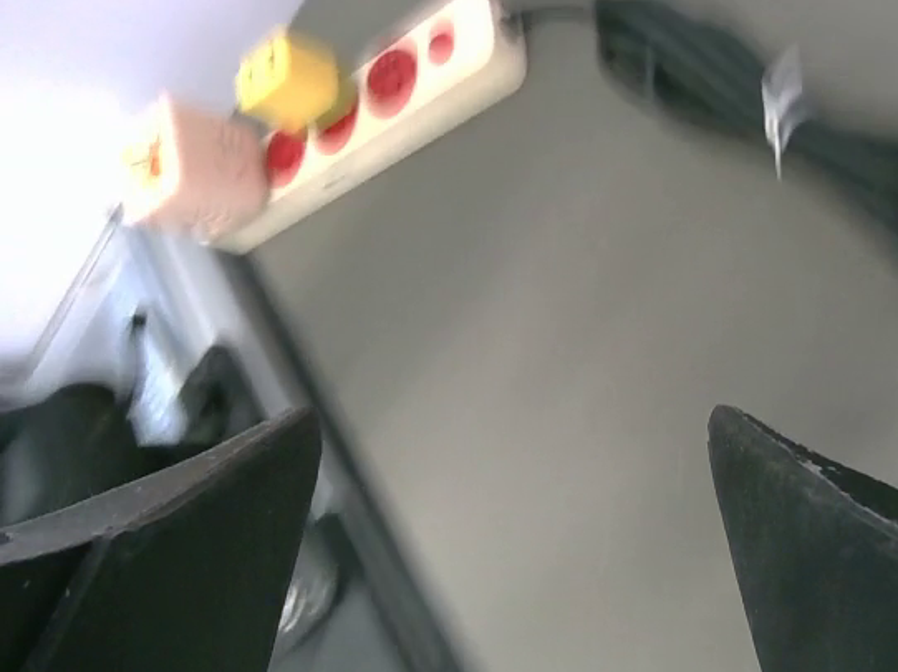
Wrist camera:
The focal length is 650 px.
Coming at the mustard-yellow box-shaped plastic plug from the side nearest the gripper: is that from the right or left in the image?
right
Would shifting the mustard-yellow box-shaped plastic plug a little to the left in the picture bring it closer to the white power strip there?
no
